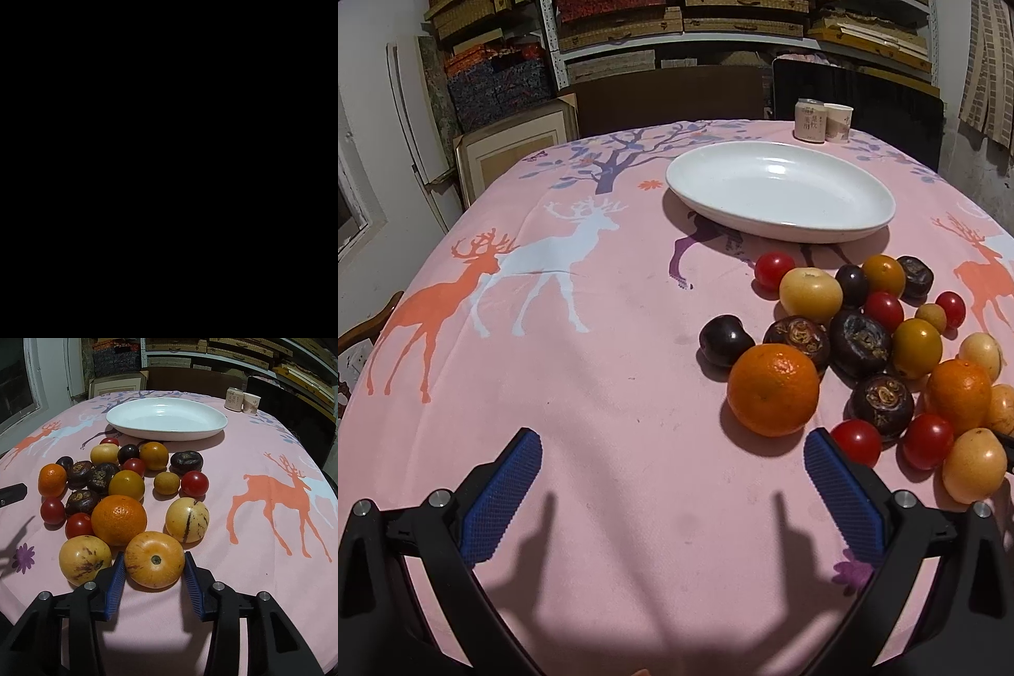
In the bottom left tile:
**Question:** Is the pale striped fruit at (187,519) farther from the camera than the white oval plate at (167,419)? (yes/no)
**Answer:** no

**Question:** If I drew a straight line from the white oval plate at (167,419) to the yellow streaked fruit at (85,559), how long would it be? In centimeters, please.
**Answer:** 34.4

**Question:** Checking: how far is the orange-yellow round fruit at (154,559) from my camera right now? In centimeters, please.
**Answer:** 10.2

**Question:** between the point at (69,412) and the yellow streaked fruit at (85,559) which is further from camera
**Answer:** point at (69,412)

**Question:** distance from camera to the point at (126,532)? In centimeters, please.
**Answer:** 11.5

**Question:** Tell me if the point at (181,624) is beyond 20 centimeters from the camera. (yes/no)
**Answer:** no

